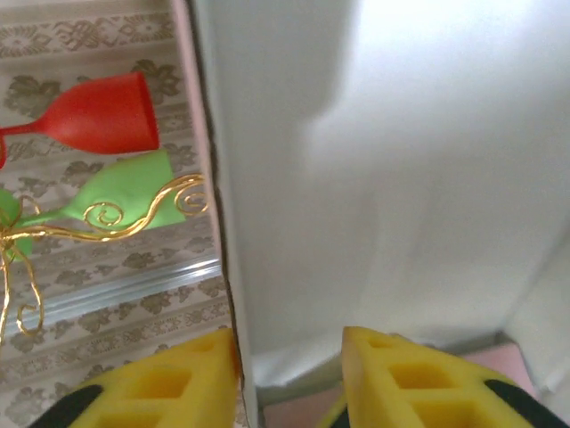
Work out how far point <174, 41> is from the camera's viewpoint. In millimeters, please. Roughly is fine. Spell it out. four hundred seventeen millimetres
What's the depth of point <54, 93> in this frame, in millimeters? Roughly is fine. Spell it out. four hundred nineteen millimetres
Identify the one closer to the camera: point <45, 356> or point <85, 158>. point <85, 158>
